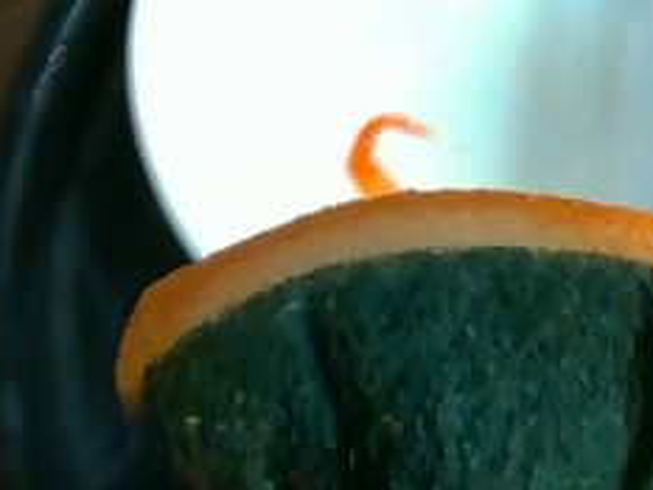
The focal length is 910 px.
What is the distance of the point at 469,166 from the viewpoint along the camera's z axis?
0.27 metres

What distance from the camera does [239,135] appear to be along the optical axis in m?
0.26

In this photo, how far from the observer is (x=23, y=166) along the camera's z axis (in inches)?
9.33

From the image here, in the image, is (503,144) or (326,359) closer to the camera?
(326,359)

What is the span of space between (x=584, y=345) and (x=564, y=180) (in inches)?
8.18

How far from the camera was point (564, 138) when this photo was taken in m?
0.28

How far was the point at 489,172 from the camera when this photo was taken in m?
0.27

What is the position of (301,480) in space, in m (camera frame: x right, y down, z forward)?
(-0.002, 0.020, 0.078)

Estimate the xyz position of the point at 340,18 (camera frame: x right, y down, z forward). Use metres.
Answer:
(0.005, -0.066, 0.274)

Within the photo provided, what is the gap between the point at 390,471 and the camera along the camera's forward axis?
0.248 ft

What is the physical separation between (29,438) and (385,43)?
14.6 centimetres

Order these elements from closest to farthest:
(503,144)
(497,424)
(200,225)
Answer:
(497,424) < (200,225) < (503,144)

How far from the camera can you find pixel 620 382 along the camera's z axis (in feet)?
0.25

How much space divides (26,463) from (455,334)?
17.1 centimetres

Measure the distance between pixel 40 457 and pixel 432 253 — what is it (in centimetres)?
17.6

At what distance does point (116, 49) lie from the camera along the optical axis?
0.845 feet

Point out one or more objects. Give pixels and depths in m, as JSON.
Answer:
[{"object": "orange sponge", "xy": [447, 404], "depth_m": 0.075}]

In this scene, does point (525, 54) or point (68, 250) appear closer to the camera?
point (68, 250)
